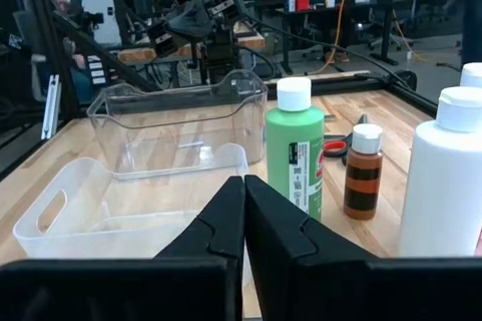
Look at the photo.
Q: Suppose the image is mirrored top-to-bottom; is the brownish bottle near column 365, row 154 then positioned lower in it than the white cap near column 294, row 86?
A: no
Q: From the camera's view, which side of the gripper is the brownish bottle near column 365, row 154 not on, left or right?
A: left
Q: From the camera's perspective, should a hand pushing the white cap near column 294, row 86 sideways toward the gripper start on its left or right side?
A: right
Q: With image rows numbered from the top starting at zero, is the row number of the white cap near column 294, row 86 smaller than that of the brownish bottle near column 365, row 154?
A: yes
